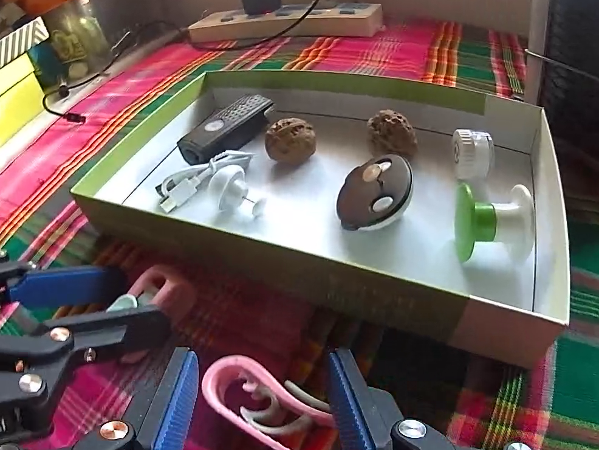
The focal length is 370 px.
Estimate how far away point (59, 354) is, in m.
0.105
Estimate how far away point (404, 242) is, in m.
0.164
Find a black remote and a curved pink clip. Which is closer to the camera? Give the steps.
Black remote: at (232, 126), depth ≈ 21.8 cm
Curved pink clip: at (161, 287), depth ≈ 15.3 cm
Comparison: 15.3 < 21.8
Closer to the camera: curved pink clip
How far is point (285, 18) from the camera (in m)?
0.376
